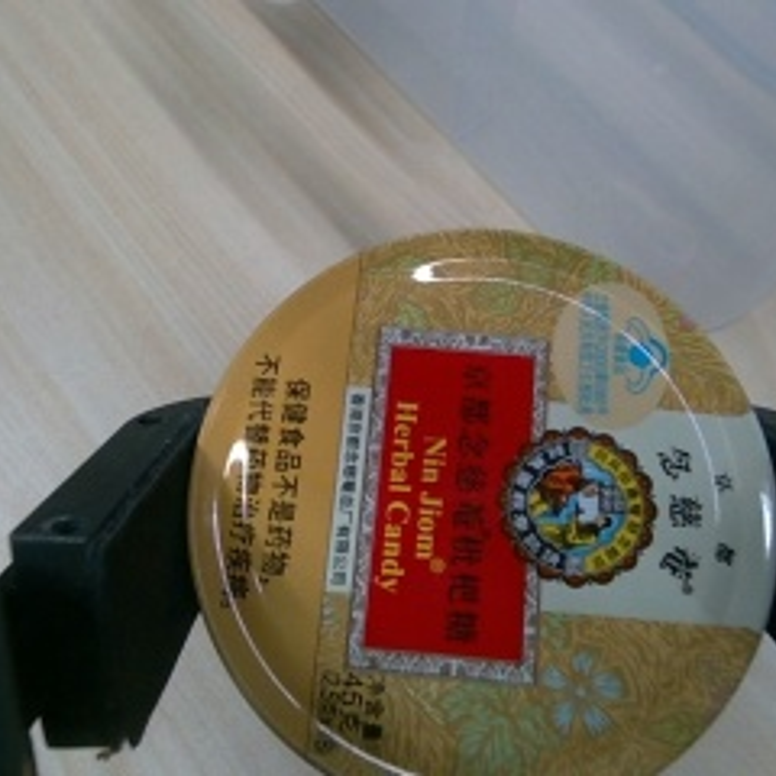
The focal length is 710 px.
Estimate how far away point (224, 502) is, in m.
0.071
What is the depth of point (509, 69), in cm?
22.1
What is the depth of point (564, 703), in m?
0.065
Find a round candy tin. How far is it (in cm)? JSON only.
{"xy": [486, 522], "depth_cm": 6.9}
